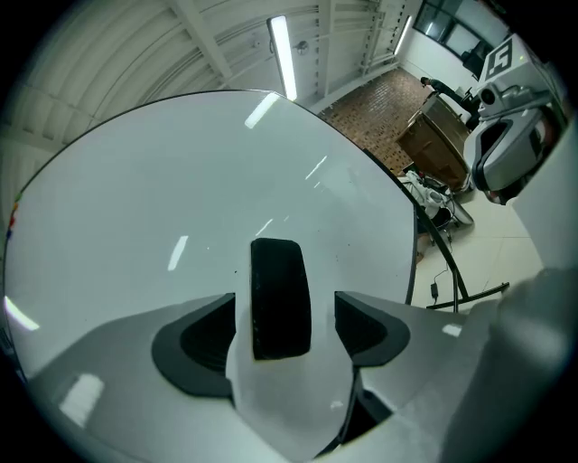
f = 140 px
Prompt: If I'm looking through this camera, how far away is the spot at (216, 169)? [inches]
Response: 8 inches, roughly.

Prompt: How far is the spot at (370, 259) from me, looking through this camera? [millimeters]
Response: Roughly 217 millimeters from the viewpoint.

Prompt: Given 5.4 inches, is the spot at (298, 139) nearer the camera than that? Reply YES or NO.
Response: NO

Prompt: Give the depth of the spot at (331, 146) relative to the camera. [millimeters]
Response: 397 millimeters from the camera.

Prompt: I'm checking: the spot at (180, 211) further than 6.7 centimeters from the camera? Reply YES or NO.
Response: YES

